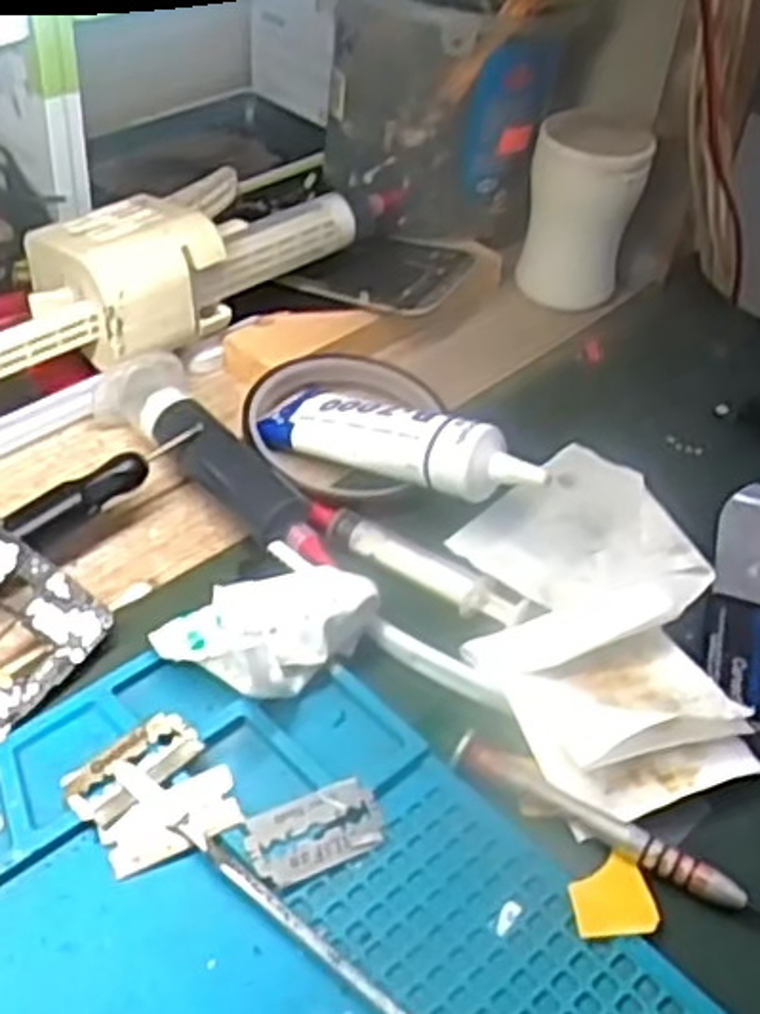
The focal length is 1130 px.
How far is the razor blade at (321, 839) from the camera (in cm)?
33.2
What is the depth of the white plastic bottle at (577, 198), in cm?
55.2
